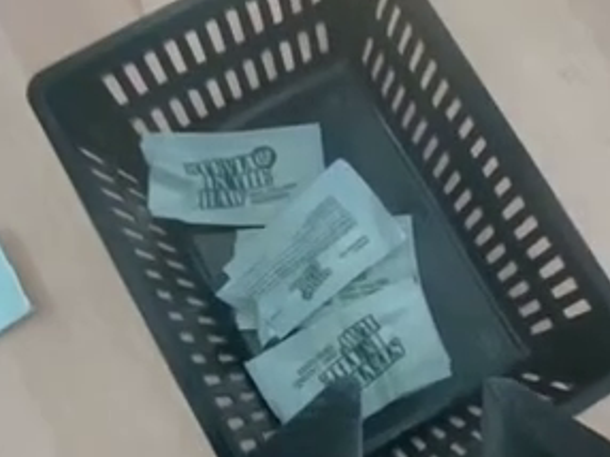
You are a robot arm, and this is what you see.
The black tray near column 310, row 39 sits 235 mm from the camera.
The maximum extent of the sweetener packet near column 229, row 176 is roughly 57 mm.
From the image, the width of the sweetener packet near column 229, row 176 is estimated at 32 mm.
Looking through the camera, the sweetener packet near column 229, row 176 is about 238 mm away.
